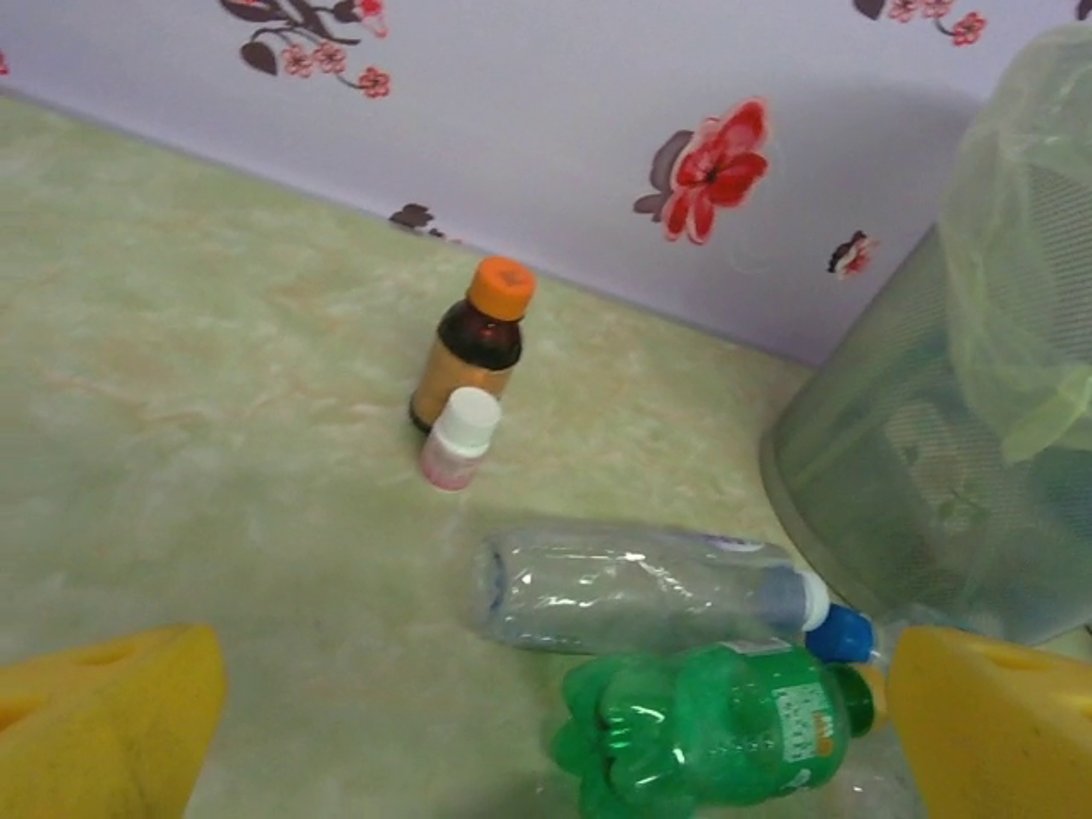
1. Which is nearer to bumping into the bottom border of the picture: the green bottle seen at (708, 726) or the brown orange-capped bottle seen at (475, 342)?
the green bottle
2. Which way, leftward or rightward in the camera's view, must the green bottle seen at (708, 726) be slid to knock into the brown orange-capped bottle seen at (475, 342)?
leftward
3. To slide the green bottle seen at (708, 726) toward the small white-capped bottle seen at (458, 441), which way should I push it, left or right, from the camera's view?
left
